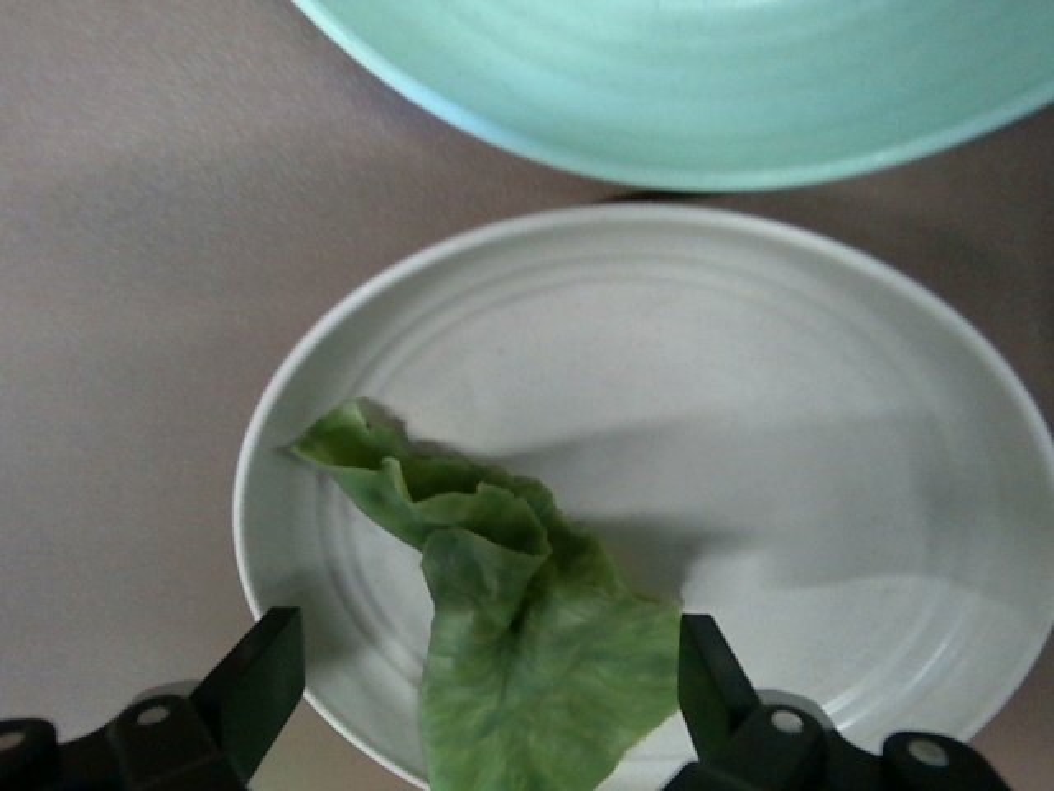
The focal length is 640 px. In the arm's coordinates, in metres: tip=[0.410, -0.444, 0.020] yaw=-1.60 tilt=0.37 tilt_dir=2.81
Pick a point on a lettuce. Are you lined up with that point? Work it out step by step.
Lettuce: at (527, 661)
Spot straight below the gripper: (495, 629)
Offset right in the image ≈ 0.007 m
Offset up in the image ≈ -0.015 m
Image right, in the arm's axes = (cos(yaw), sin(yaw)) = (cos(-1.60), sin(-1.60)) = (-0.029, -1.000)
Image up, in the arm's axes = (-sin(yaw), cos(yaw)) = (1.000, -0.029)
Move = offset right × image right + offset up × image up = 0.007 × (-0.029, -1.000) + (-0.015) × (1.000, -0.029) = (-0.015, -0.007) m
Target = tip + move = (0.410, -0.444) + (-0.015, -0.007) = (0.395, -0.451) m
Distance to move = √((-0.015)² + (-0.007)²) = 0.017 m
Lined up (within 0.02 m)? 0.017 < 0.02, so yes
